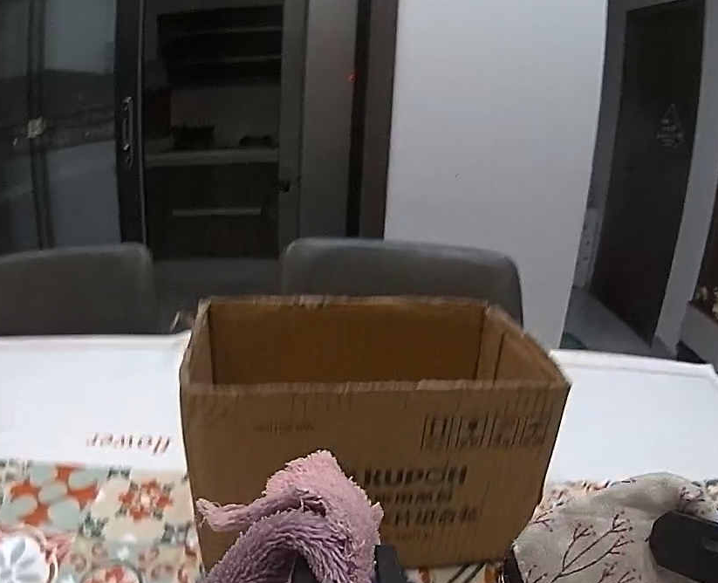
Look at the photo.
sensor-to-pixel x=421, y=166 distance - 1.47m
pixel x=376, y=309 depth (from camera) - 0.43m
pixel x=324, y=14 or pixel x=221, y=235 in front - pixel x=324, y=14
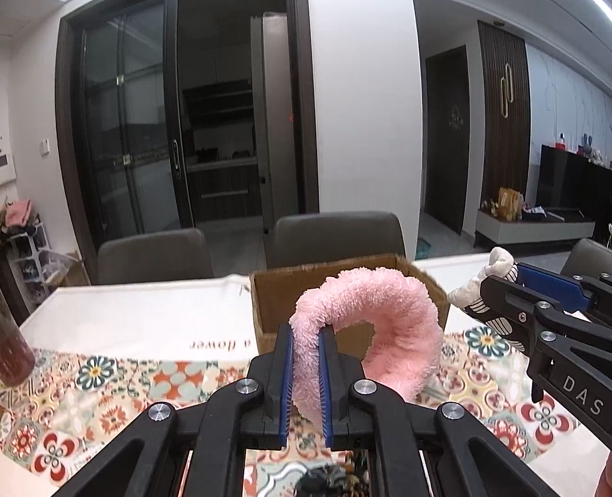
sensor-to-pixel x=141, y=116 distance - 1.31m
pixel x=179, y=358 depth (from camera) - 0.44m
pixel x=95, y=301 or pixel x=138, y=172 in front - pixel x=95, y=301
